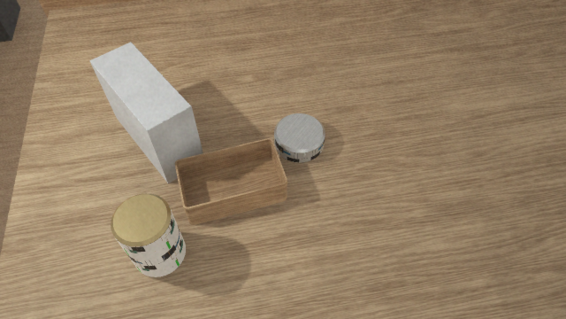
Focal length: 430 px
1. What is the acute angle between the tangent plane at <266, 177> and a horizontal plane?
Approx. 0 deg.
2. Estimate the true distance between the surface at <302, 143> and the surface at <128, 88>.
Approx. 10.9 in.
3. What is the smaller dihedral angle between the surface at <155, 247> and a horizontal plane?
Approx. 90 deg.
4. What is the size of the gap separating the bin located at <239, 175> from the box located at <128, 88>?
Approx. 0.2 in.
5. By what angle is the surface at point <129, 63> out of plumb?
Approx. 90 deg.
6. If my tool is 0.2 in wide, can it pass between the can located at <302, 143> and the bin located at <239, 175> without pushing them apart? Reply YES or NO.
YES.
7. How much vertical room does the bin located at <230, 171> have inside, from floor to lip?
Approx. 1.9 in.
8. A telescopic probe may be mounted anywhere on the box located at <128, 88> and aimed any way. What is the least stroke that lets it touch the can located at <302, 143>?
Approx. 4.7 in.
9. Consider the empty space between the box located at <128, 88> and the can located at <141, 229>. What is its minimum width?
Approx. 3.2 in.
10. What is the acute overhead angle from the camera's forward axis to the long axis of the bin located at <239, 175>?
Approx. 73 deg.
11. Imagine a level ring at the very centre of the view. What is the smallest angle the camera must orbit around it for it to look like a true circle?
Approx. 36 deg.
